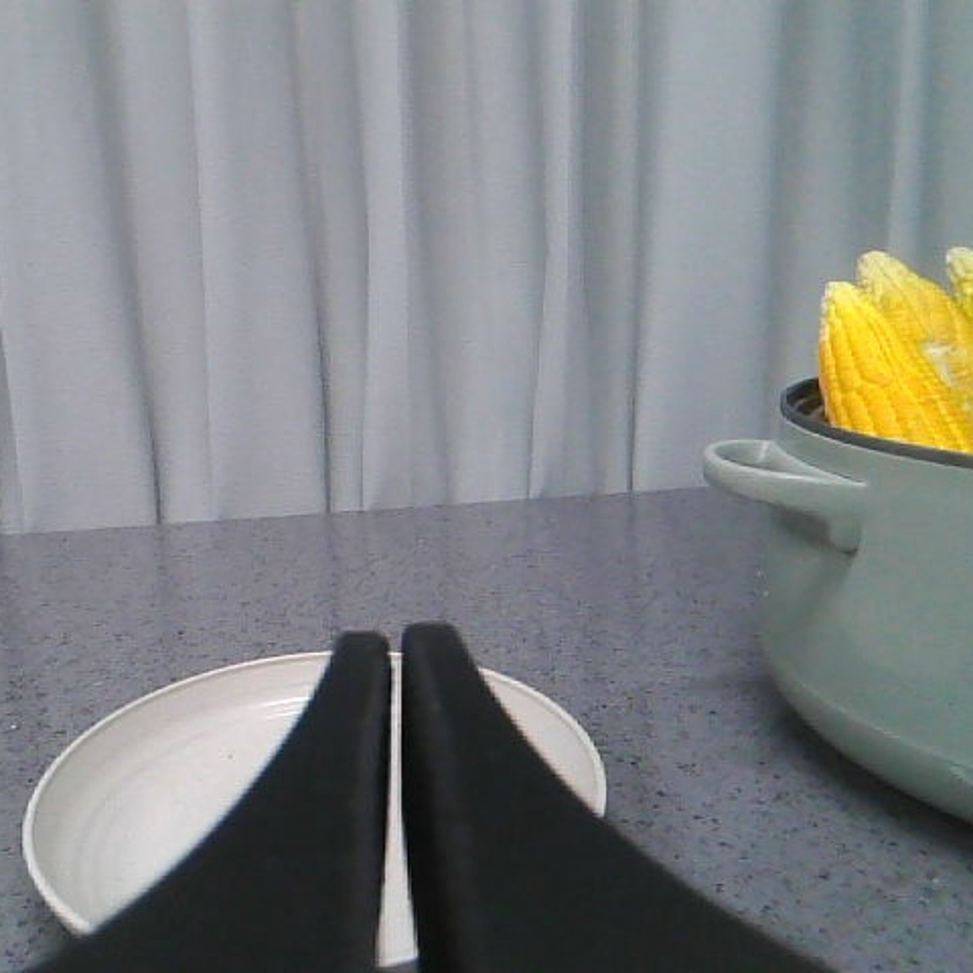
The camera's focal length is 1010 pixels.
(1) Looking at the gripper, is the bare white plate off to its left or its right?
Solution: Left
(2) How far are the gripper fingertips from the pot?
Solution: 266 millimeters
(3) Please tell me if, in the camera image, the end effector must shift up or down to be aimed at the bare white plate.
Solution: Down
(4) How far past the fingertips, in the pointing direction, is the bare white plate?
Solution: 207 millimeters
